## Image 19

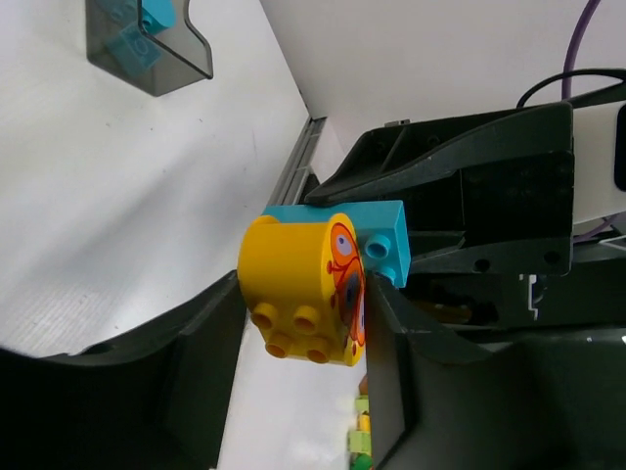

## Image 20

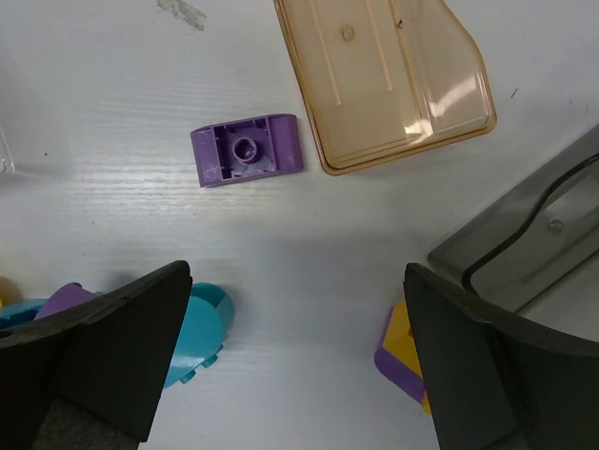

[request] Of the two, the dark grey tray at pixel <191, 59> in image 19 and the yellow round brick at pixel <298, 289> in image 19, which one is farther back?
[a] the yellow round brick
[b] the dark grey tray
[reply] [b] the dark grey tray
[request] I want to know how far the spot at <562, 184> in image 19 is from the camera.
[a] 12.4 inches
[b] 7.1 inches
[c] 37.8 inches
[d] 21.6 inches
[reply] [b] 7.1 inches
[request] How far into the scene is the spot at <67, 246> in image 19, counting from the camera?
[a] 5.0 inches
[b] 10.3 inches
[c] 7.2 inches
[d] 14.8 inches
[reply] [b] 10.3 inches
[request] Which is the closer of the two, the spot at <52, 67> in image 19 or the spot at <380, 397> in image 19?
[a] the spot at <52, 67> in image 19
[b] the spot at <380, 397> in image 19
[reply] [b] the spot at <380, 397> in image 19
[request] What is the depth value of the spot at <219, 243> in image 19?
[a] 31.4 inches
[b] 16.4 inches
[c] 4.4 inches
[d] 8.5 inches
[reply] [b] 16.4 inches
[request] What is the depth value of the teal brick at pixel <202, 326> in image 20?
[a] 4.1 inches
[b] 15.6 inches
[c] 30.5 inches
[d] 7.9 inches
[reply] [d] 7.9 inches
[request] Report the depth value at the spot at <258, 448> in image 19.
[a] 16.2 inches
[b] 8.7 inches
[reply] [a] 16.2 inches
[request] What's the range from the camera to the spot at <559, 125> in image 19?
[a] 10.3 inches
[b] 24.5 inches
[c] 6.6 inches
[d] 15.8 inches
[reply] [c] 6.6 inches
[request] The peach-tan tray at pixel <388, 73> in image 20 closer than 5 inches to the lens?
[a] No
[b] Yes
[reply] [a] No
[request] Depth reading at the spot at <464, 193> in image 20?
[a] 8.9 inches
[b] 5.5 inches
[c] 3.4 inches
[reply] [a] 8.9 inches
